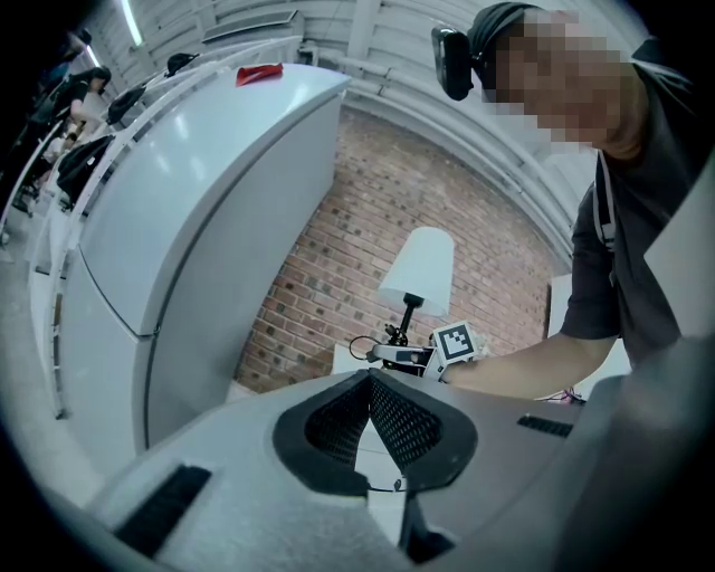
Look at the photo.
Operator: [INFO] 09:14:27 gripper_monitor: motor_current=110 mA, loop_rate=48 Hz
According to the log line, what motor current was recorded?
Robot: The recorded motor current was 110 mA.
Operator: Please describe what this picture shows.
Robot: A fisheye view from a gripper shows a person in a dark shirt with head-mounted equipment reaching toward a lamp with a white shade, beside a large pale cabinet-like unit and a brick-patterned surface.
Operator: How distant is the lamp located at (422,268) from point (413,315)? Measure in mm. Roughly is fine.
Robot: Approx. 614mm.
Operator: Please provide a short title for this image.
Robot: Gripper View of a Workspace
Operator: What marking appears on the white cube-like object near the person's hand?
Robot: It bears a black-and-white square marker pattern.
